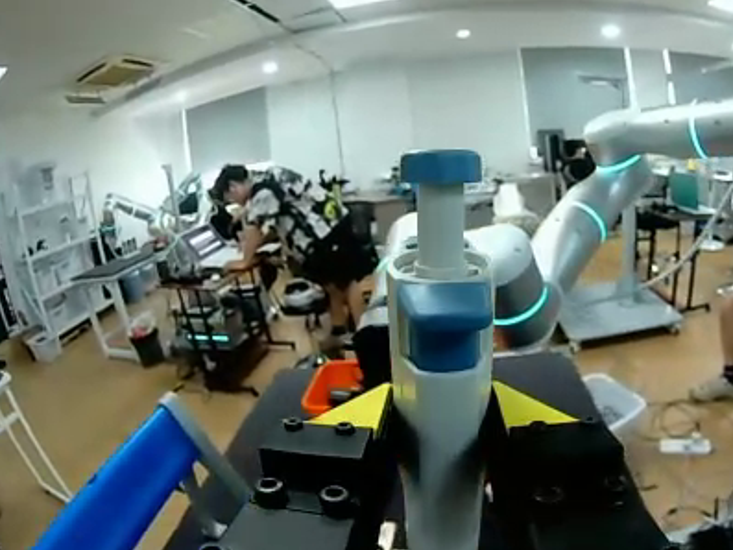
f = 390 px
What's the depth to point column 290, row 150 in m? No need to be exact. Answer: 5.5
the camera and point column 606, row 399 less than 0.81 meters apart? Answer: No.
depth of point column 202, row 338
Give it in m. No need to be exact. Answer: 2.5
